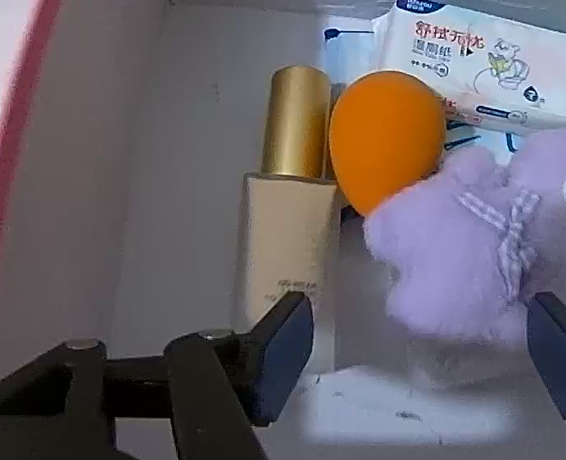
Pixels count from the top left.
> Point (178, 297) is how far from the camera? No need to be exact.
9 in
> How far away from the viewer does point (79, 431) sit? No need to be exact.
3 in
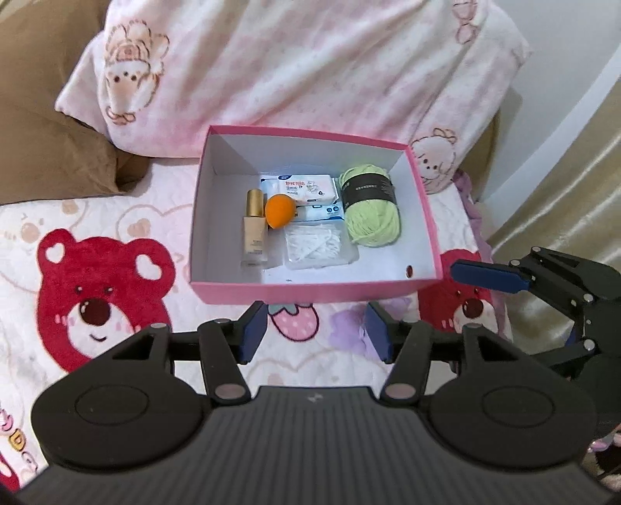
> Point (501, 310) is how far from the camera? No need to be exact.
17 in
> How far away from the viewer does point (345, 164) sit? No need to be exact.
16 in
